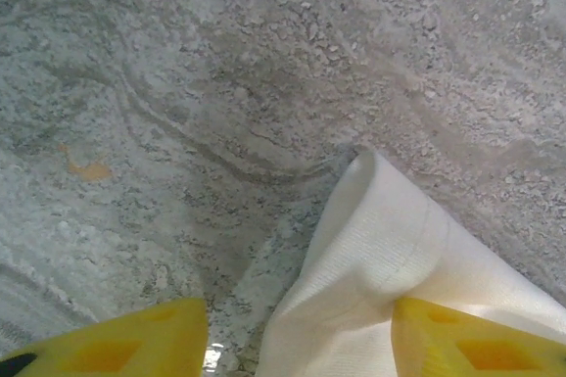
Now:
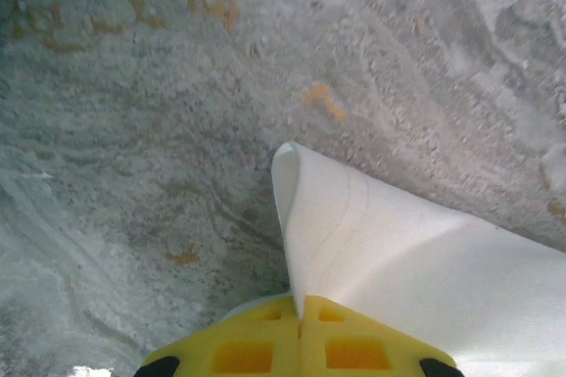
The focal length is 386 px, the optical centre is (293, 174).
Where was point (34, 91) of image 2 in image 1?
out of view
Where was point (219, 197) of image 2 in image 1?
[134, 88]
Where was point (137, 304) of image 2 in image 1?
[32, 232]
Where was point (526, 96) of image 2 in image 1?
out of view
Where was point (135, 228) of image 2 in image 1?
[21, 129]
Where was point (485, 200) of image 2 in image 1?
[505, 104]
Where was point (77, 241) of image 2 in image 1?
out of view
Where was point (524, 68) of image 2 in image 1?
out of view
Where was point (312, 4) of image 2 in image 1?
out of view
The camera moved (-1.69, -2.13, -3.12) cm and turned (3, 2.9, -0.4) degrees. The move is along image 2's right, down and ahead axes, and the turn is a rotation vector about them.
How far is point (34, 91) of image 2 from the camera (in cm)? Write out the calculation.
In image 1: out of view, so can't triangulate
Estimated depth: about 10.0 cm
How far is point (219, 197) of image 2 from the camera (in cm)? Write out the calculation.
In image 1: (134, 88)
Lens distortion: small
Corrected for the turn = (134, 88) rotated by (-3, -2.9, 0.4) degrees = (113, 106)
Disparity in x = 113 - 219 = -106 px
Pixels from centre = 113 - 293 = -180 px
Depth = (focal length * move right - pixels from centre * move ahead) / disparity = (386 * (-1.69) - (-180) * (-3.12)) / (-106) = (-652.34 - 561.6) / (-106) = -1213.94 / (-106) = 11.5 cm
